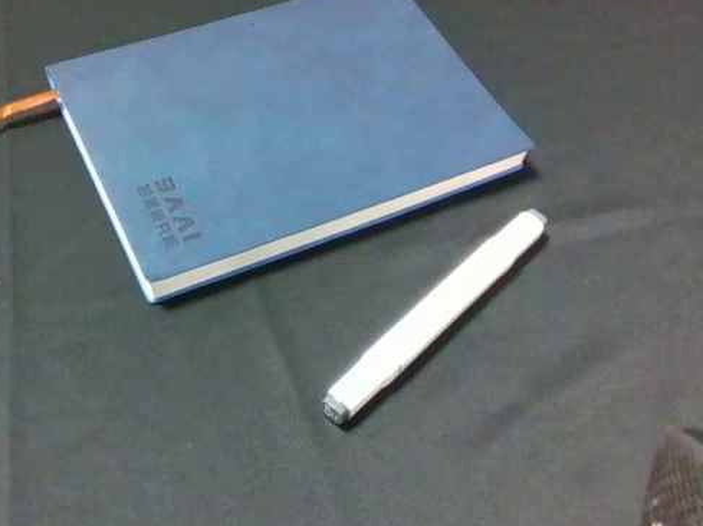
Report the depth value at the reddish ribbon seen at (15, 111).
That's 45.2 cm.
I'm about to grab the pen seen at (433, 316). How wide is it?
My estimate is 1.8 cm.
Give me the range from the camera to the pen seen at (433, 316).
The pen seen at (433, 316) sits about 39.4 cm away.
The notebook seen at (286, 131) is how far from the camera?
Somewhere near 43.7 cm.
